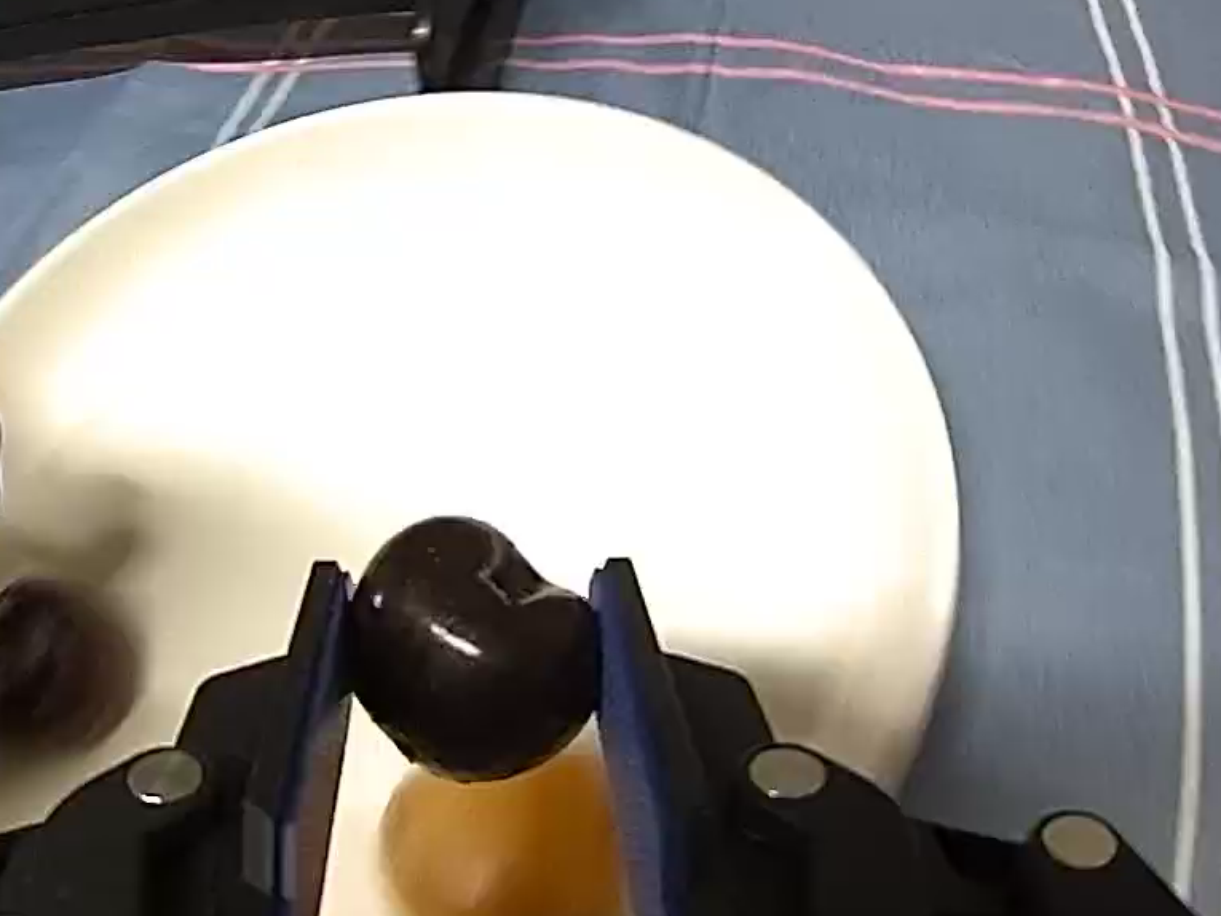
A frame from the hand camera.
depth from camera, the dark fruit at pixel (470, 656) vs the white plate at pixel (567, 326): closer
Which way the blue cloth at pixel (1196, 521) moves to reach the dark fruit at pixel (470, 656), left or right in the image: left.
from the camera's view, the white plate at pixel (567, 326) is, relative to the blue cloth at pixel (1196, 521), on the left.
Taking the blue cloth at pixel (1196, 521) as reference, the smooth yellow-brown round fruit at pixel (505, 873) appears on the left side in the photo.
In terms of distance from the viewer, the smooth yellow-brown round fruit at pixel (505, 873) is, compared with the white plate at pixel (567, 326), closer.
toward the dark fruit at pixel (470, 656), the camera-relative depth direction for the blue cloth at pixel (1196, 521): closer
